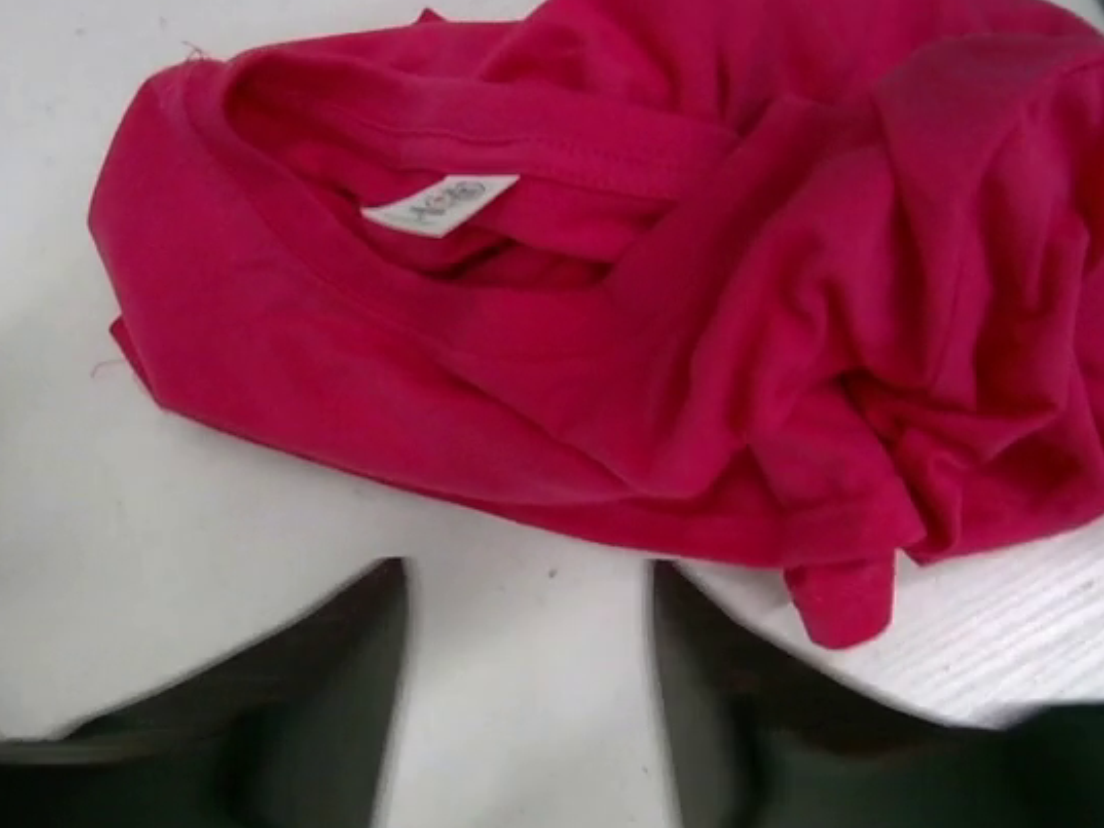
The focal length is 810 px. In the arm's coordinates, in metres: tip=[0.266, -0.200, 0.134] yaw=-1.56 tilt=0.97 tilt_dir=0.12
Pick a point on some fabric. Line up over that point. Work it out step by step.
Fabric: pixel (817, 300)
Where the gripper would land: (595, 562)
Offset right in the image ≈ 0.061 m
Offset up in the image ≈ 0.061 m
Image right, in the arm's axes = (cos(yaw), sin(yaw)) = (cos(-1.56), sin(-1.56)) = (0.011, -1.000)
Image up, in the arm's axes = (-sin(yaw), cos(yaw)) = (1.000, 0.011)
Move = offset right × image right + offset up × image up = 0.061 × (0.011, -1.000) + 0.061 × (1.000, 0.011) = (0.062, -0.060) m
New position = tip + move = (0.266, -0.200) + (0.062, -0.060) = (0.328, -0.260) m
Distance to move = √(0.062² + (-0.060)²) = 0.086 m
Already lined up (within 0.02 m)? 0.086 ≥ 0.02, so no
